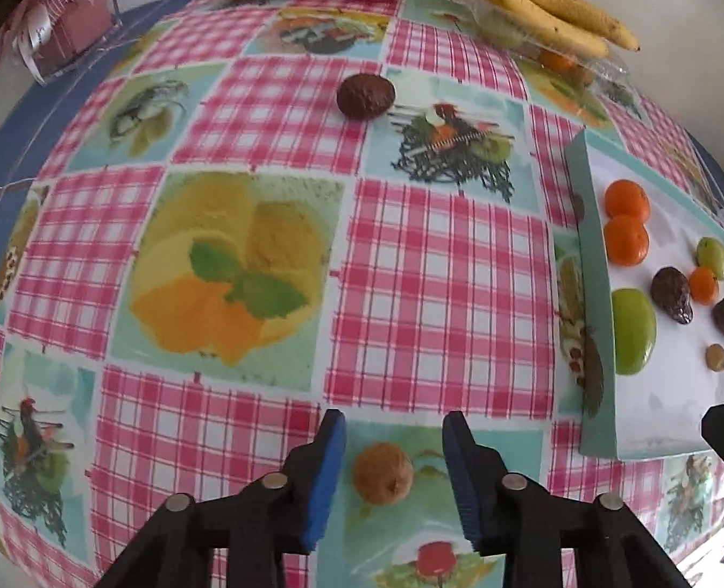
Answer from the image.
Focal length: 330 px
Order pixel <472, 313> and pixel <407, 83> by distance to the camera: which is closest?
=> pixel <472, 313>
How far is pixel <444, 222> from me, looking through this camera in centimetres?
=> 16.5
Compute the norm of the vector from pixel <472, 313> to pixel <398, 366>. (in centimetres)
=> 4.5
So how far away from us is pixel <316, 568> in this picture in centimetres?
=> 10.4
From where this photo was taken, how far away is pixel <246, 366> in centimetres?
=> 13.3
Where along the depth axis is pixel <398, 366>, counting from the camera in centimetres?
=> 14.0
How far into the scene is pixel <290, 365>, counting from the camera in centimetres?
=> 13.5
